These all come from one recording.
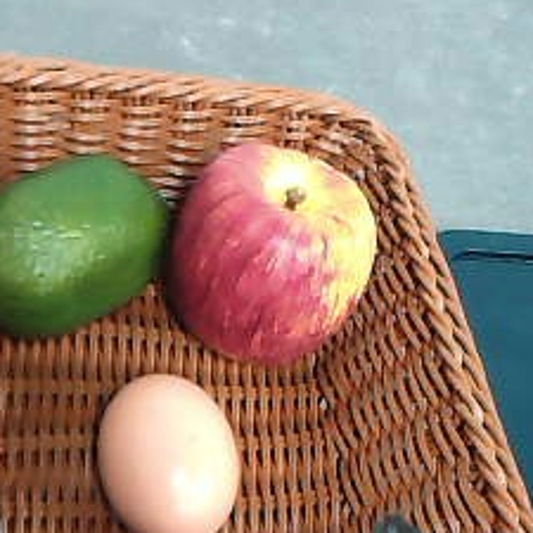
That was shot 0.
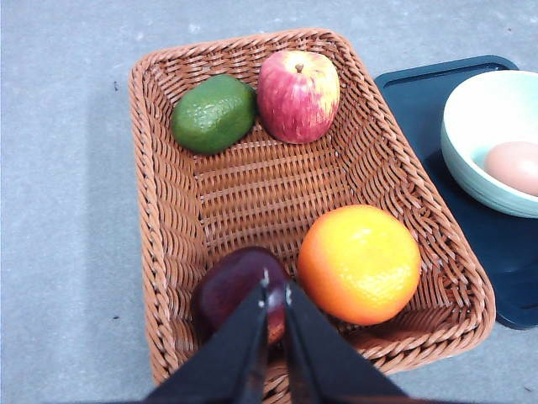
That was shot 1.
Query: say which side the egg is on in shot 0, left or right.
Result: Left
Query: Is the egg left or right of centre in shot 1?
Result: Right
